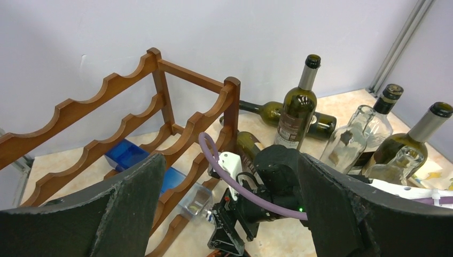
Q1. If the image were rotated by four quarter turns, would the wine bottle seen at column 299, row 104 sit on the right or left?
A1. right

Q2. If the wine bottle seen at column 299, row 104 were moved farther out on its current side of the gripper, which way would it go in the image, right or left?
A2. right

